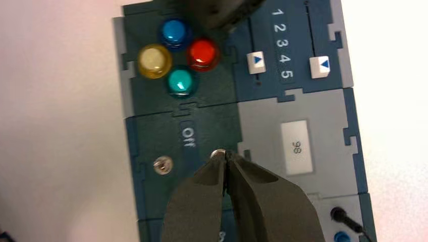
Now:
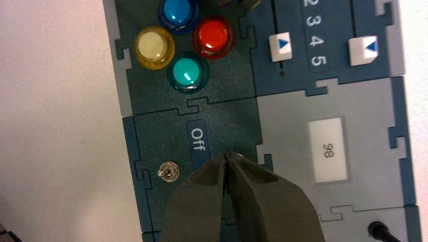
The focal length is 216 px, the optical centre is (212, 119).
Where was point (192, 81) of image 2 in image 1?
[184, 89]
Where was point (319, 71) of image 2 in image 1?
[287, 82]
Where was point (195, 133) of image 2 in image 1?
[186, 132]
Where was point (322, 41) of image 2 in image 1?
[289, 59]
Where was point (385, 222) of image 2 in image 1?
[344, 207]
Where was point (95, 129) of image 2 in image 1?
[95, 133]
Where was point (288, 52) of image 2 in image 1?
[262, 66]
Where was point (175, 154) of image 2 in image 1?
[169, 150]
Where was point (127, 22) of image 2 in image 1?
[132, 40]
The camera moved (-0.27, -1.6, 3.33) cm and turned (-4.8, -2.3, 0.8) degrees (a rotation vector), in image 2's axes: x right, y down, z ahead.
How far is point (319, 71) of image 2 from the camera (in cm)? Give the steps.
In image 1: (287, 82)
Lens distortion: small
With the camera's turn undone = (287, 82) rotated by (4.8, 2.3, -0.8) degrees = (298, 61)
Parallax in x = 298 - 319 = -21 px
Pixels from centre = 298 - 212 = 86 px
Depth = (focal length * move right - pixels from centre * move ahead) / parallax = (216 * (-0.27) - 86 * 3.33) / (-21) = (-58.32 - 286.38) / (-21) = -344.7 / (-21) = 16.4 cm
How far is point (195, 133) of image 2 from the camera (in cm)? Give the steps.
In image 1: (186, 132)
Lens distortion: small
With the camera's turn undone = (186, 132) rotated by (4.8, 2.3, -0.8) degrees = (195, 114)
Parallax in y = 114 - 133 = -19 px
Pixels from centre = 114 - 119 = -5 px
Depth = (focal length * move down - pixels from centre * move ahead) / parallax = (216 * (-1.6) - (-5) * 3.33) / (-19) = (-345.6 - (-16.65)) / (-19) = -328.95 / (-19) = 17.3 cm
